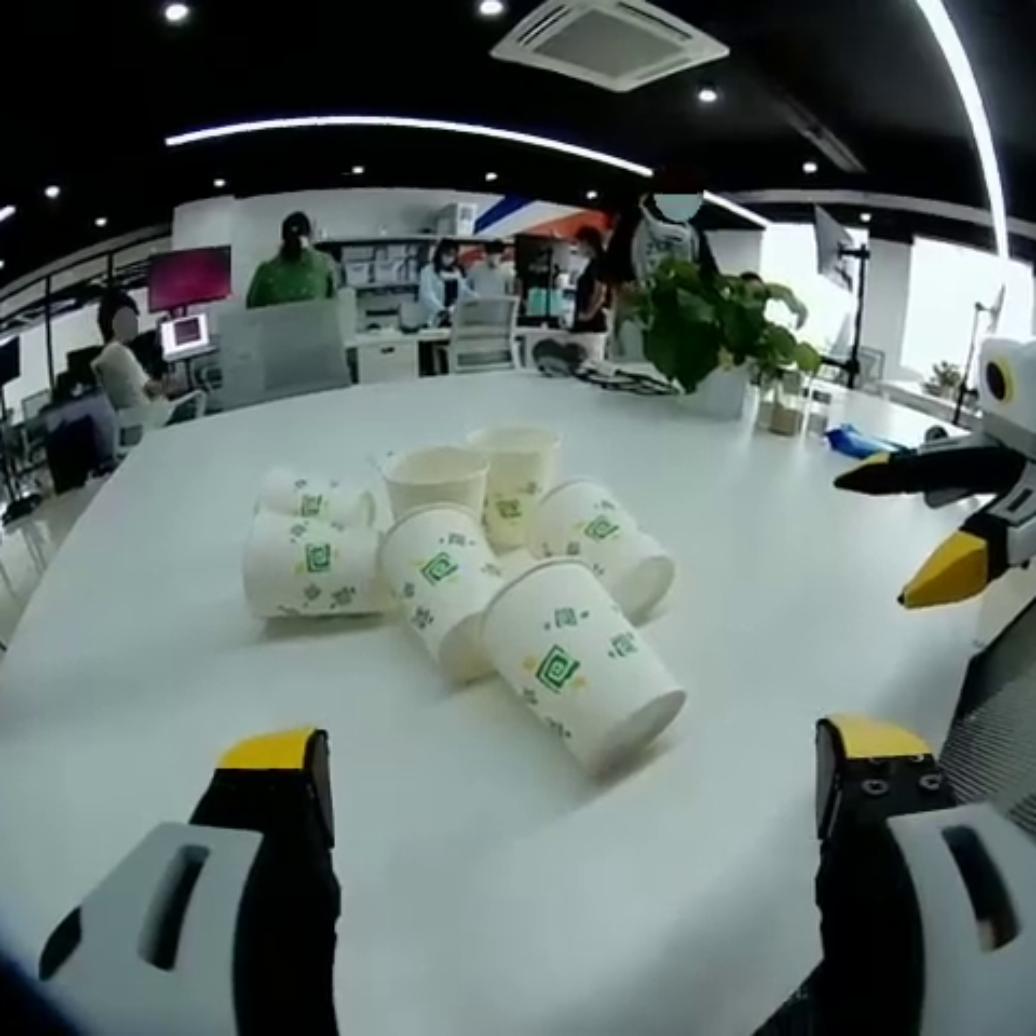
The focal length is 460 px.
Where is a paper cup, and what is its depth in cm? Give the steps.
Pixel: (562, 642)
Edge pixels: (528, 704), (629, 623)
Size in the image = √((629 - 528)² + (704 - 623)²) = 129 px
Physical size ≈ 5.7 cm
Depth = focal length · physical size / size in the image = 460 · 5.7 / 129 = 20.3 cm
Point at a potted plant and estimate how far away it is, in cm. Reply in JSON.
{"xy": [711, 335], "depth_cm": 74.0}
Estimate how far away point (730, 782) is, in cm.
17.9
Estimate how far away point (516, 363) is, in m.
3.129
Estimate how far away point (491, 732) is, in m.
0.203
